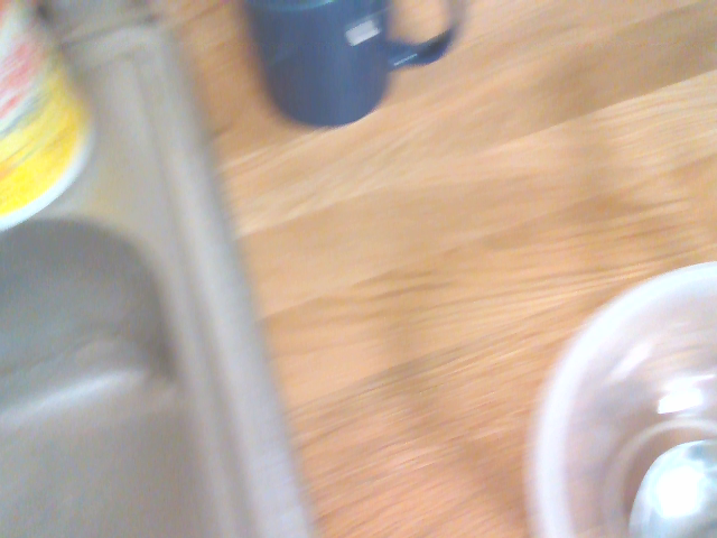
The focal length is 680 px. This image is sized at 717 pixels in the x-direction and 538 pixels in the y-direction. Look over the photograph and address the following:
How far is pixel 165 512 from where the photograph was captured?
312 millimetres

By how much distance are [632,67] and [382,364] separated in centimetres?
22.5

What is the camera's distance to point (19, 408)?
0.336 m

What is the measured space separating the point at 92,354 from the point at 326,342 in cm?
11.9

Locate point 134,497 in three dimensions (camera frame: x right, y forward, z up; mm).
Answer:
(-104, 317, -108)

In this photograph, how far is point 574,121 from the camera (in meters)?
0.379

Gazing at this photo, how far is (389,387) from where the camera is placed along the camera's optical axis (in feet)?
1.067

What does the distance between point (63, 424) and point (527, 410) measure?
0.222 meters

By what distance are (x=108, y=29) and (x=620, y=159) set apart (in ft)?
0.969

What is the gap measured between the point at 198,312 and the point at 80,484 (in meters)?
0.097

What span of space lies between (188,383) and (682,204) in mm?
265

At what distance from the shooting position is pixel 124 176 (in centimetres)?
35.6

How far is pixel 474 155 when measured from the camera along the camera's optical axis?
374 mm

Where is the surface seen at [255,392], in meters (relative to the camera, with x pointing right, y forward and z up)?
(-0.049, 0.318, -0.061)

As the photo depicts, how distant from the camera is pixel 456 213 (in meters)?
0.361

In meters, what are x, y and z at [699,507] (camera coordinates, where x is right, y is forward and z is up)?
(0.146, 0.294, -0.105)

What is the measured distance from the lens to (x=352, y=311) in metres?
0.342

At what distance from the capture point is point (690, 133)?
372mm
